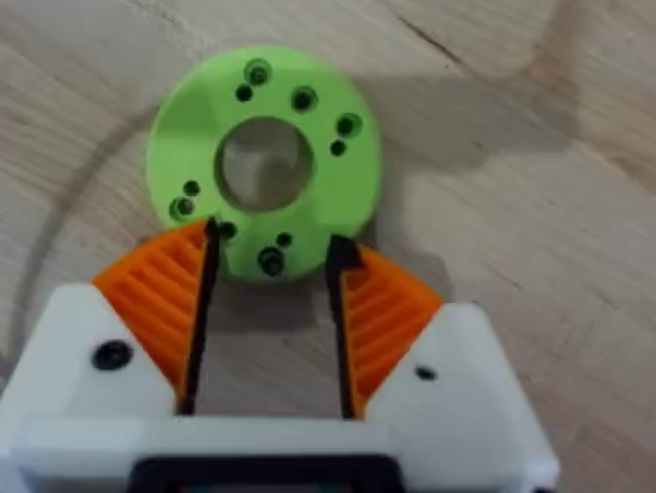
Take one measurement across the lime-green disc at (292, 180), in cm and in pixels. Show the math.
Physical span ≈ 8.7 cm
Edge pixels: (177, 87), (357, 233)
Span in the image = √((357 - 177)² + (233 - 87)²) = 232 px
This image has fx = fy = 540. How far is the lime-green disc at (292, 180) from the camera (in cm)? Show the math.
Depth = focal length · physical span / span in the image = 540 · 8.7 / 232 = 20.2 cm
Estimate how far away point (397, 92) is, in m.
0.214
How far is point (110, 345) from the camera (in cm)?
13.9
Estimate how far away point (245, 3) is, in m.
0.209
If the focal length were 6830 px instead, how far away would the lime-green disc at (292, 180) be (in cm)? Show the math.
Depth = focal length · physical span / span in the image = 6830 · 8.7 / 232 = 256.1 cm
